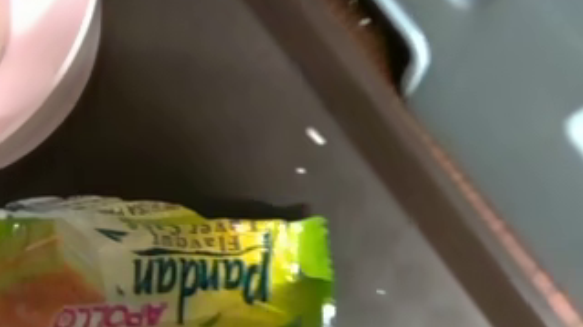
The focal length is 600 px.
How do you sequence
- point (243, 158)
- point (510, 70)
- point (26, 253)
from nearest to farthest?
point (510, 70) < point (26, 253) < point (243, 158)

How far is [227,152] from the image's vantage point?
0.19 metres

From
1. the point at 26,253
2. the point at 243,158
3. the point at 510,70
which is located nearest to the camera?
the point at 510,70

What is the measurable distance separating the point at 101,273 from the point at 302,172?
68mm

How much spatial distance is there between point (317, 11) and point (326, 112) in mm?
33

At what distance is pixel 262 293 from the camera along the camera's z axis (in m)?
0.17

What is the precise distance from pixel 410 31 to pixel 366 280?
7.6cm

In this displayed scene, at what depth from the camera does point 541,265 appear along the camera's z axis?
0.19m

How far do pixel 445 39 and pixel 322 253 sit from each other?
0.07 metres

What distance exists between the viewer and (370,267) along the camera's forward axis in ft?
0.61

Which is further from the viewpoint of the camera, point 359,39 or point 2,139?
point 359,39

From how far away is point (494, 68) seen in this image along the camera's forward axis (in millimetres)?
147

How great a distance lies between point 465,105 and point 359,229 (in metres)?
0.05

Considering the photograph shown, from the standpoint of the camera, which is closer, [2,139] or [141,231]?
[2,139]

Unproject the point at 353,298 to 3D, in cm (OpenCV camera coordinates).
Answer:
(1.9, 4.2, 18.3)

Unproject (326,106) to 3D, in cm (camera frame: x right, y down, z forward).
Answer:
(1.1, -1.8, 19.3)

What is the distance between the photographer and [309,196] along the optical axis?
0.19 m

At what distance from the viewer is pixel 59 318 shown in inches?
6.54

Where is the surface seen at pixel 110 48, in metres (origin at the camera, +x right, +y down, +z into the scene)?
(-0.058, -0.037, 0.194)

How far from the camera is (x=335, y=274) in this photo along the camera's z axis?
0.604ft

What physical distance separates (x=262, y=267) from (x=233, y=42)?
74 mm

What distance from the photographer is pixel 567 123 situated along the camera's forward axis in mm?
138
